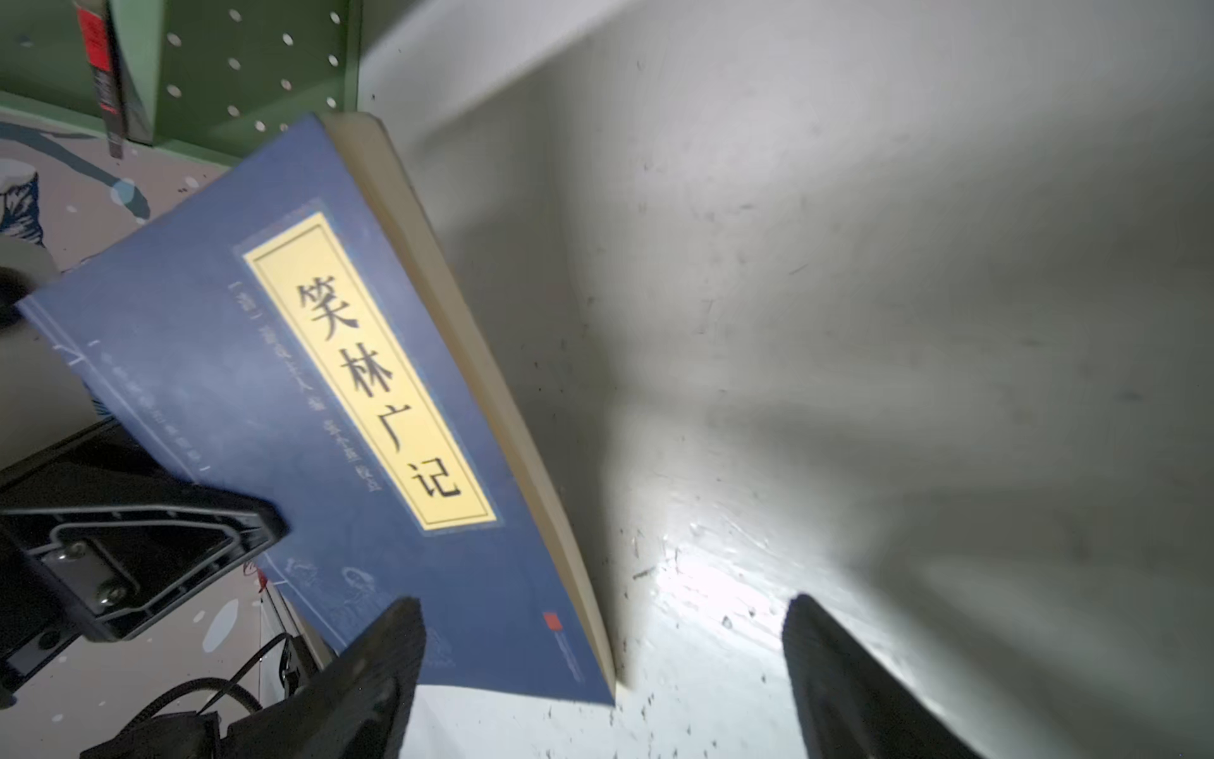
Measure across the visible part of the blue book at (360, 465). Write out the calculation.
True size ≈ 18.8 cm
Edges: (189, 199), (506, 691)
Size in the image = √((506 − 189)² + (691 − 199)²) = 585 px
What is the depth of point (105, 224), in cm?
49.1
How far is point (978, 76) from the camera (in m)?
0.089
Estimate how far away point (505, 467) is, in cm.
12.4
